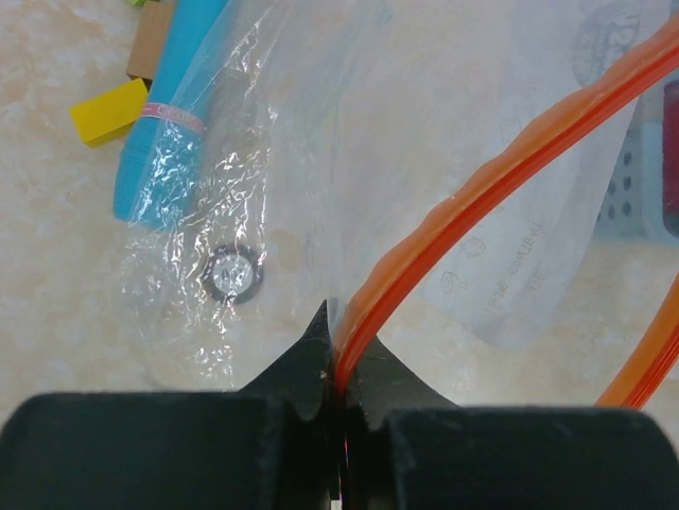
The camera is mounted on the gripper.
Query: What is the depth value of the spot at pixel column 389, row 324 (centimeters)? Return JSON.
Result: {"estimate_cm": 30.8}
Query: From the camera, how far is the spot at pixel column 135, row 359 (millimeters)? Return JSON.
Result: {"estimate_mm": 295}
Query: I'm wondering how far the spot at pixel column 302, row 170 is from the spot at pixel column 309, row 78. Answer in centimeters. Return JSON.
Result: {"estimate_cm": 6.3}
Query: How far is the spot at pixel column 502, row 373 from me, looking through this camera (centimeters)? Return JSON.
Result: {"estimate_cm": 31.1}
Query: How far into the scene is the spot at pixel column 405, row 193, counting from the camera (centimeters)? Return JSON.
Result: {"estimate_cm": 31.0}
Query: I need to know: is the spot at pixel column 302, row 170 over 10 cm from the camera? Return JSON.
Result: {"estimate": true}
